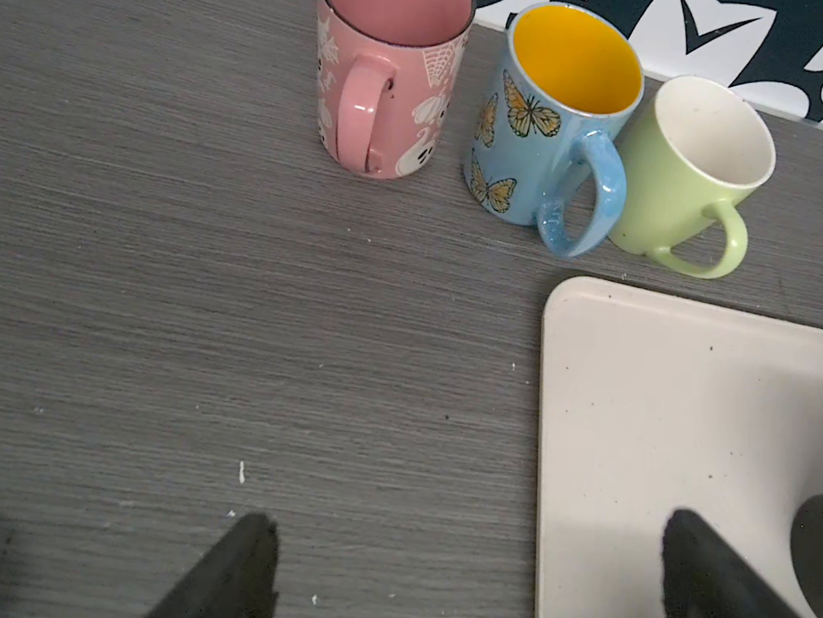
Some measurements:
(1) If you covered the half of the photo that does show the blue butterfly mug at (x=566, y=81), which half would stay visible, left or right? Return JSON.
Solution: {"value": "left"}
(2) If the blue butterfly mug at (x=566, y=81) and the pink ghost-print mug at (x=395, y=7) are sorted by x with reverse=False, which ends up last, the pink ghost-print mug at (x=395, y=7) or the blue butterfly mug at (x=566, y=81)? Return JSON.
Solution: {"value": "the blue butterfly mug"}
(3) Which way should I push the pink ghost-print mug at (x=395, y=7) to get it closer to the green mug at (x=711, y=139): right or left, from the camera's view? Return JSON.
Solution: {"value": "right"}
(4) If you convert top-origin pixel y to y-up coordinates using y' = height - y, which has the larger y', the pink ghost-print mug at (x=395, y=7) or the green mug at (x=711, y=139)? Return JSON.
Solution: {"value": "the pink ghost-print mug"}
